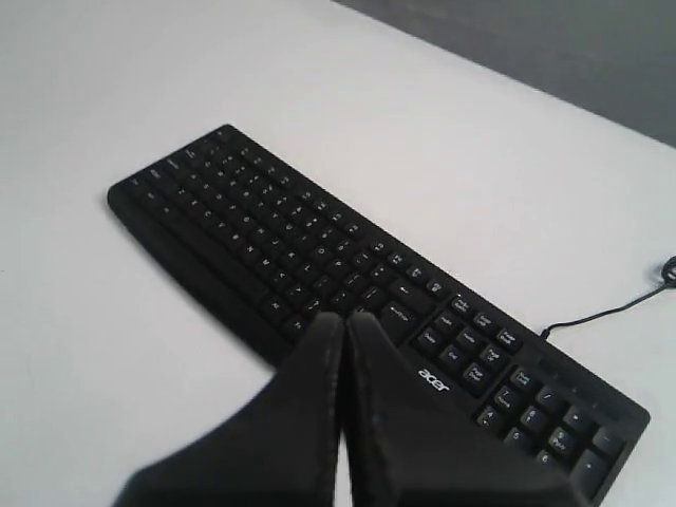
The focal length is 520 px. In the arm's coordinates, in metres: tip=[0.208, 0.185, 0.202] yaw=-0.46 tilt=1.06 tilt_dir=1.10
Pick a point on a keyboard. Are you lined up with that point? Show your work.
Keyboard: pixel (264, 247)
Spot straight below the gripper: below the picture
Offset right in the picture ≈ -0.052 m
Offset up in the picture ≈ 0.203 m
Picture right, in the arm's axes = (cos(yaw), sin(yaw)) = (cos(-0.46), sin(-0.46)) = (0.896, -0.444)
Picture up, in the arm's axes = (-sin(yaw), cos(yaw)) = (0.444, 0.896)
Move = offset right × picture right + offset up × picture up = -0.052 × (0.896, -0.444) + 0.203 × (0.444, 0.896) = (0.044, 0.205) m
New position = tip + move = (0.208, 0.185) + (0.044, 0.205) = (0.252, 0.390) m
Distance to move = √(0.044² + 0.205²) = 0.210 m
Lined up (within 0.02 m)? 0.210 ≥ 0.02, so no
